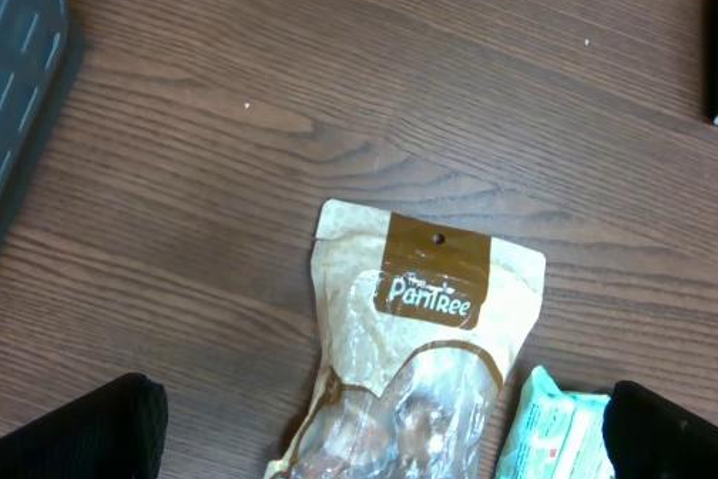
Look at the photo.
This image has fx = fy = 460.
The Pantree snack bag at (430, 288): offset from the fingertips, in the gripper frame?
Right by 1.2 in; down by 3.1 in; forward by 6.7 in
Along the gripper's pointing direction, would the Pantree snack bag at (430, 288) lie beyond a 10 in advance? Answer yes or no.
No
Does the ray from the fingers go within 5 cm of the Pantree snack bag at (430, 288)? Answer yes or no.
No
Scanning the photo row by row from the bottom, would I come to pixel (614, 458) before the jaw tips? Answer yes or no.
Yes
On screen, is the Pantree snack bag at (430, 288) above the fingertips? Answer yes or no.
Yes
